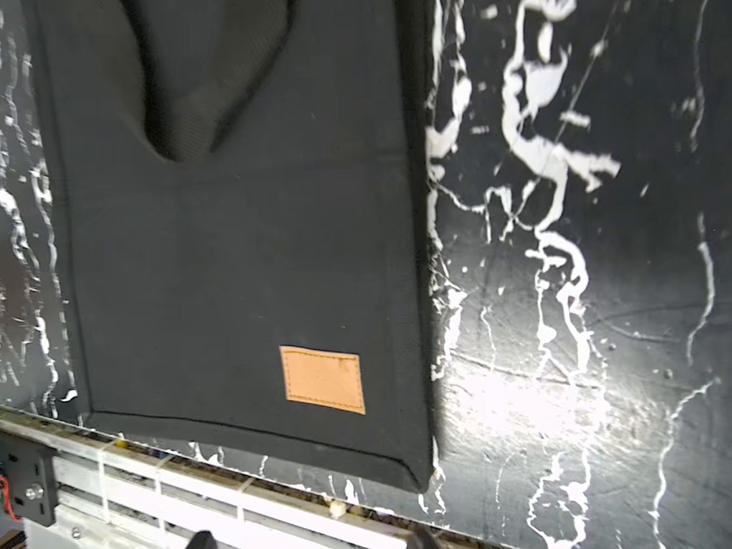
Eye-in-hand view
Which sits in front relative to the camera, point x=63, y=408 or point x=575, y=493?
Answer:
point x=575, y=493
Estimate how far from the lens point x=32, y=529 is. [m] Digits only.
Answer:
0.385
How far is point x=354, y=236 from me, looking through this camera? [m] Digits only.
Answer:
0.235
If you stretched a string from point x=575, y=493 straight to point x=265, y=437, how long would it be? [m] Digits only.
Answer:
0.168
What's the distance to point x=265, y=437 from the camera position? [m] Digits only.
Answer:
0.273
